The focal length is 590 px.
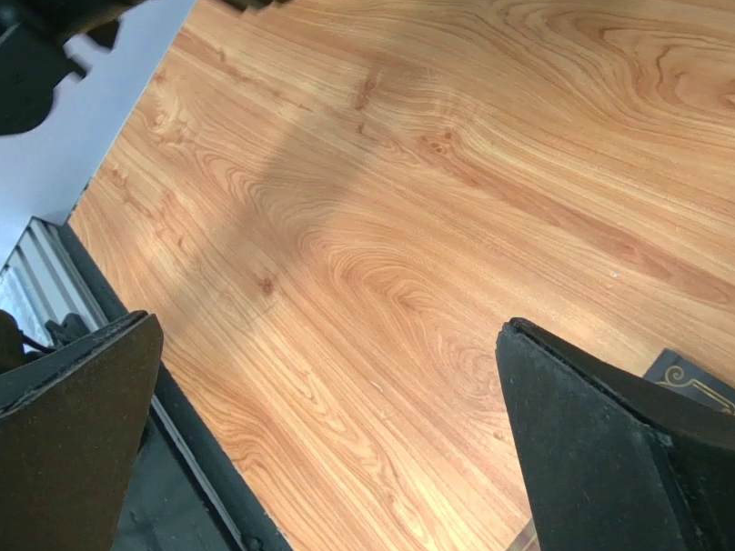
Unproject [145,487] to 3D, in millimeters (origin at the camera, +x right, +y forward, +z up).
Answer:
(-181, 467, -172)

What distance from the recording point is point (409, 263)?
0.389 metres

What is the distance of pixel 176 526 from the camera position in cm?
43.7

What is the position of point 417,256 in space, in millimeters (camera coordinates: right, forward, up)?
(32, 387, 13)

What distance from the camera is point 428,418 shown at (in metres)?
0.351

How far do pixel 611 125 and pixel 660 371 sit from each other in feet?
0.461

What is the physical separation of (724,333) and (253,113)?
0.405m

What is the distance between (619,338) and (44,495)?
0.279 metres

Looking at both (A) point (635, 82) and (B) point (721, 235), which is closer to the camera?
(B) point (721, 235)

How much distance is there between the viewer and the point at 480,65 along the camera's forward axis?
0.400 metres

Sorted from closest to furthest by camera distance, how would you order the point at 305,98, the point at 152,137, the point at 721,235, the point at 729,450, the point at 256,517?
1. the point at 729,450
2. the point at 721,235
3. the point at 256,517
4. the point at 305,98
5. the point at 152,137

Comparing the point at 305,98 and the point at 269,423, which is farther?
the point at 305,98

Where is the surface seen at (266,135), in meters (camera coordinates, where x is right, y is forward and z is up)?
(-0.089, 0.509, 0.124)

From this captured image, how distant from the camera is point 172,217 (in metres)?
0.555

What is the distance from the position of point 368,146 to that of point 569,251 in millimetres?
174

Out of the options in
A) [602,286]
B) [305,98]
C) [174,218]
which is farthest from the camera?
[174,218]

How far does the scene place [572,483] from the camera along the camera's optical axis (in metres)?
0.106

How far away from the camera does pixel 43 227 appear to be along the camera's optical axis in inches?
28.08

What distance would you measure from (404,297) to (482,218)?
70 mm

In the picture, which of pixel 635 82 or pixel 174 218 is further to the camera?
pixel 174 218

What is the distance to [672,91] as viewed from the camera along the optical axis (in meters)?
0.324

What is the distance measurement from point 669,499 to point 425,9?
433 mm

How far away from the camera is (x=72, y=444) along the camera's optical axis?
100 mm
